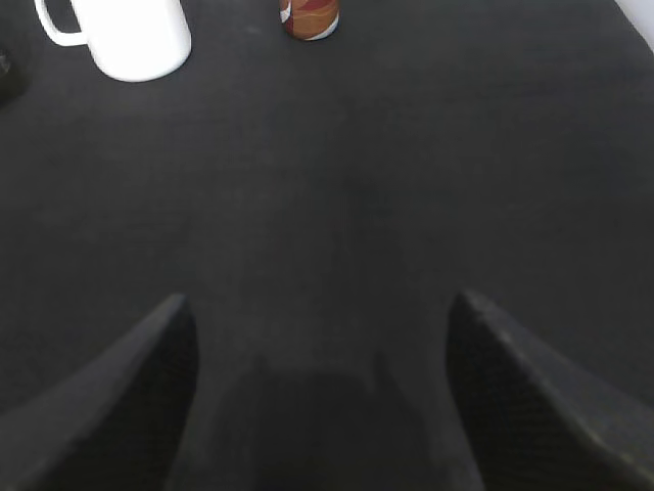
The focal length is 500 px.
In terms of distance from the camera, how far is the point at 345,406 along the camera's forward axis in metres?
0.267

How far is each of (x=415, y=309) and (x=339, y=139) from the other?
0.152 meters

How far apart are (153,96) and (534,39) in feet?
1.095

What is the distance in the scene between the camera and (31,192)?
1.230ft

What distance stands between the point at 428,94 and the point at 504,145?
0.078 meters

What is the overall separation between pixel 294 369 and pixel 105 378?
20.9cm

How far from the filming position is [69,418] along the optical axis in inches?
2.77

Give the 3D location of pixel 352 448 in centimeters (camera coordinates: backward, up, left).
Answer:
(-25.5, -11.2, -1.1)

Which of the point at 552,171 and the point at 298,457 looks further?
the point at 552,171

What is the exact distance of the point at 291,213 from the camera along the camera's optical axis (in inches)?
13.65

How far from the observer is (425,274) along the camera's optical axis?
1.020 feet

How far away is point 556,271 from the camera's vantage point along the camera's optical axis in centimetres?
30.6

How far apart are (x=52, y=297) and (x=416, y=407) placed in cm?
23.4

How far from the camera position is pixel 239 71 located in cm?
44.4

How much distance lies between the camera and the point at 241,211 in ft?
1.151

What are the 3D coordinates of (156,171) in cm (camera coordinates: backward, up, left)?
(-37.9, 4.2, 13.0)

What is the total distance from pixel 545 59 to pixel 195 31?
0.318 meters

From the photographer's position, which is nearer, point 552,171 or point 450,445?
point 450,445

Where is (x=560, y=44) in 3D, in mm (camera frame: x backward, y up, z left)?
(-435, 157, -199)

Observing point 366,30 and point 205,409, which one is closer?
point 205,409

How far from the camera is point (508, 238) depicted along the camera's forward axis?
1.057 feet
